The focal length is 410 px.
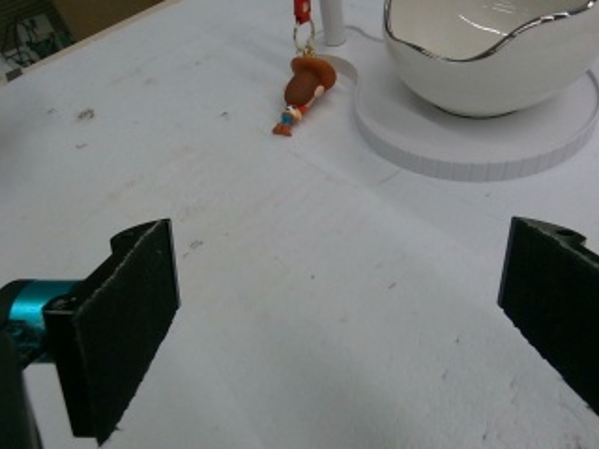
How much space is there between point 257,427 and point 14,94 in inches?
19.33

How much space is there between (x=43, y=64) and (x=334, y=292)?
0.567m

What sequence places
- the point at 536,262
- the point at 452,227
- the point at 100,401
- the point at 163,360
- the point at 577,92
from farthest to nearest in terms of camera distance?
the point at 577,92
the point at 452,227
the point at 163,360
the point at 536,262
the point at 100,401

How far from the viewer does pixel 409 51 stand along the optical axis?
24.5 cm

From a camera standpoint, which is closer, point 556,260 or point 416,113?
point 556,260

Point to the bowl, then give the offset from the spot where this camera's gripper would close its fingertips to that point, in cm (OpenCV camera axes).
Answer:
(500, 57), offset (9.9, -9.5, 10.2)

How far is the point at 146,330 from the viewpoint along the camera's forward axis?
8.4cm

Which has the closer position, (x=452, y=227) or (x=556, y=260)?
(x=556, y=260)

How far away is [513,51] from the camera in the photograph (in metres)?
0.212

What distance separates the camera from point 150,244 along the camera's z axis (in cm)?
8.8

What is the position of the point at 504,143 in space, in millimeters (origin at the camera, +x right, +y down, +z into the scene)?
(130, -51, 258)

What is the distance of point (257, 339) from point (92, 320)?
15.4 cm

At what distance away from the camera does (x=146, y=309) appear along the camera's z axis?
8.4cm

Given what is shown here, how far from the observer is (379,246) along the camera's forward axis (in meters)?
0.239

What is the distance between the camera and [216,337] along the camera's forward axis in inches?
8.57

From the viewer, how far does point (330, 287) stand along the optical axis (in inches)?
8.93

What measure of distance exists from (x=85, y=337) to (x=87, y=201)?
0.283m

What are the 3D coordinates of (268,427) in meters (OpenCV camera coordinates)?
(-0.014, 0.093, 0.185)
